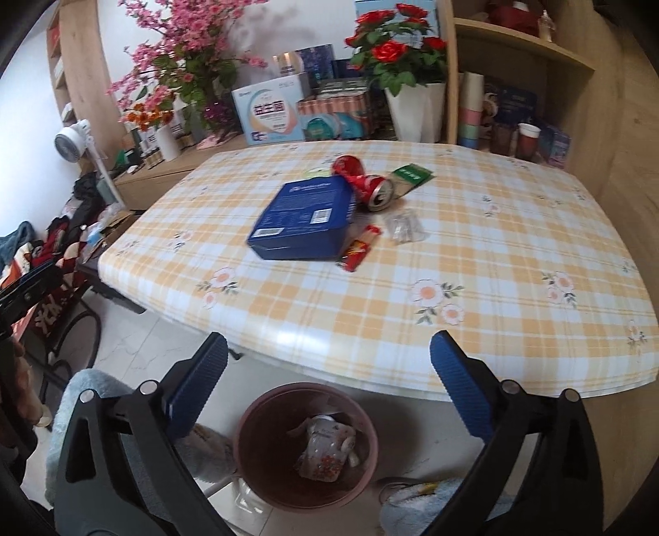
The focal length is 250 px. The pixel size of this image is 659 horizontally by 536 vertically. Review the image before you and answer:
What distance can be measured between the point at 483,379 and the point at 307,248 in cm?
26.6

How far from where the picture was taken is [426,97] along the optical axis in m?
0.510

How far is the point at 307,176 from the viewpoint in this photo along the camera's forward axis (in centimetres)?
47.7

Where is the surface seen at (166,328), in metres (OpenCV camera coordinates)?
(-0.695, 0.272, 0.894)

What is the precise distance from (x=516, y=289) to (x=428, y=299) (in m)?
0.121

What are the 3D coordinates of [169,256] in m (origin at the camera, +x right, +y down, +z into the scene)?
(-0.295, -0.015, 0.398)

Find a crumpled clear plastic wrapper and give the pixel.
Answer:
[404, 227]

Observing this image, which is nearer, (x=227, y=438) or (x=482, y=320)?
(x=482, y=320)

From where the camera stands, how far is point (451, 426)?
531mm

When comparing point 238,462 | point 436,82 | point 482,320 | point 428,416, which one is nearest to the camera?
point 482,320

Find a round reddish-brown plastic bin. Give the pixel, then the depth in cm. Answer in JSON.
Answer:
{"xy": [255, 466], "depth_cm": 36.6}

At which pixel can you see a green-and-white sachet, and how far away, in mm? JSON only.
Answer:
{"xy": [410, 177], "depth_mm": 432}

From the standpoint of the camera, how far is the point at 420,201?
397mm

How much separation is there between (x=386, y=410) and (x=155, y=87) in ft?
5.056

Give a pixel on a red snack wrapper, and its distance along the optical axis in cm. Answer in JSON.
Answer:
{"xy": [358, 250], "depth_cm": 32.3}

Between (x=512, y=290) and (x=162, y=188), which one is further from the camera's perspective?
(x=162, y=188)

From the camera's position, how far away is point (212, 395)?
0.683 metres

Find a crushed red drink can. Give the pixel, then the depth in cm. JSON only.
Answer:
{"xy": [363, 184], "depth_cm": 34.5}

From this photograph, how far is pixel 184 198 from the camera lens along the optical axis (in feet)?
1.863

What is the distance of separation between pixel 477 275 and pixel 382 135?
1.992ft

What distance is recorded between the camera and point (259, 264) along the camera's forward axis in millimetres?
347

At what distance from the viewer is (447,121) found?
1.762 ft

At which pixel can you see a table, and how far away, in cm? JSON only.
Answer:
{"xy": [515, 255], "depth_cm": 28.5}
